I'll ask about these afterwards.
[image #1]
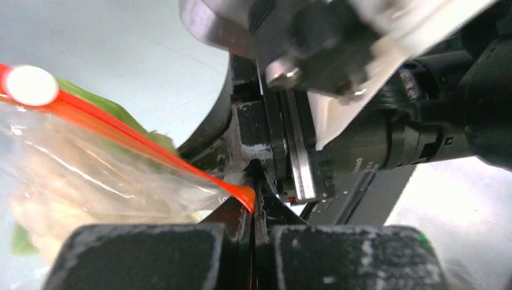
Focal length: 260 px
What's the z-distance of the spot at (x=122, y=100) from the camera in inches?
Roughly 14.8 inches.

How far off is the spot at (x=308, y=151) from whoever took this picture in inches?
Roughly 3.7 inches.

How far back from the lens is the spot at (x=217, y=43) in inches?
Roughly 2.6 inches.

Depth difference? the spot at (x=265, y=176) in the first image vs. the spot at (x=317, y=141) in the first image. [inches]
Roughly 1.6 inches.

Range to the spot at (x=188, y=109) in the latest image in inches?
Roughly 15.3 inches.

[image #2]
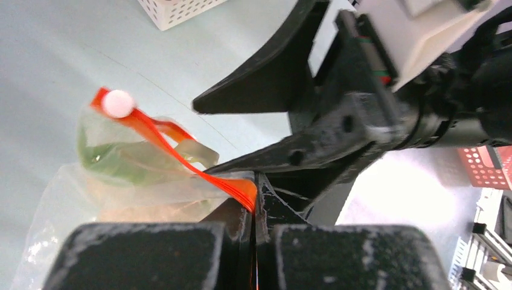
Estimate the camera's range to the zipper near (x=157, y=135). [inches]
Roughly 6.1 inches.

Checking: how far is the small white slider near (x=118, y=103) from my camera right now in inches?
Roughly 5.8 inches.

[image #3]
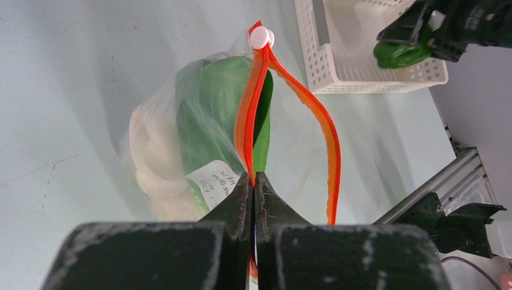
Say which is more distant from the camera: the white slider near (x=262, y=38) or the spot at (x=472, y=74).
The spot at (x=472, y=74).

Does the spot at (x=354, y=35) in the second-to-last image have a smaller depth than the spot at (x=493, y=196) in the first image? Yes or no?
Yes.

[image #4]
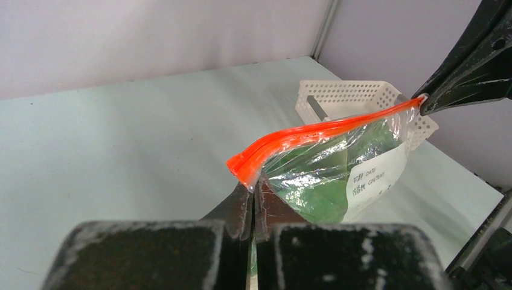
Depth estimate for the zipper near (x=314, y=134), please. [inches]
Roughly 6.5 inches.

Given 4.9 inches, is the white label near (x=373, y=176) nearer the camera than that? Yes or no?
No.

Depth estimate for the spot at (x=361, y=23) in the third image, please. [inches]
Roughly 21.7 inches.

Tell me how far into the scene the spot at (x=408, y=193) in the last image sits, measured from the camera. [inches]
Roughly 21.7 inches.

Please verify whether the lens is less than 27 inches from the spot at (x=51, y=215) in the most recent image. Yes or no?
Yes.

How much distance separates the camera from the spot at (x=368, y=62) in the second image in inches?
Roughly 4.8 inches.

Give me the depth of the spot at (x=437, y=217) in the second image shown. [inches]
Roughly 23.5 inches.

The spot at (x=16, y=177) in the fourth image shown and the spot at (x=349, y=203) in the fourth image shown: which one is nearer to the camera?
The spot at (x=349, y=203) in the fourth image shown.

